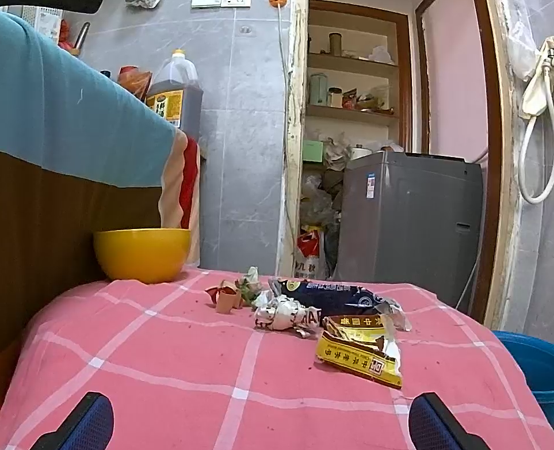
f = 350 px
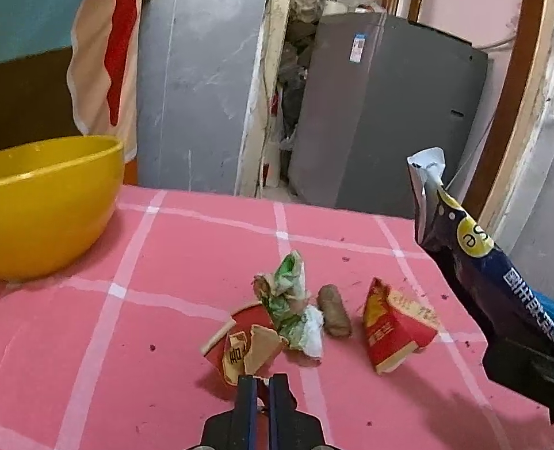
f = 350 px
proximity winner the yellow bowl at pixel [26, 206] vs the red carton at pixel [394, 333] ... the yellow bowl
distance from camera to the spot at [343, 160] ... 117.6 cm
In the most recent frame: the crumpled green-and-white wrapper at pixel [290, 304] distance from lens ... 15.2 cm
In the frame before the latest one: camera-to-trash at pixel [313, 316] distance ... 29.0 cm
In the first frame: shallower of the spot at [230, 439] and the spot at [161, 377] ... the spot at [230, 439]
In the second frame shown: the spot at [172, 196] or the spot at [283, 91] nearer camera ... the spot at [172, 196]
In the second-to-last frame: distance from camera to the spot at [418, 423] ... 9.7 cm
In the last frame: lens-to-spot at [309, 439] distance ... 7.9 cm
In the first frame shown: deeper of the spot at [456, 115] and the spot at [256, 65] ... the spot at [456, 115]
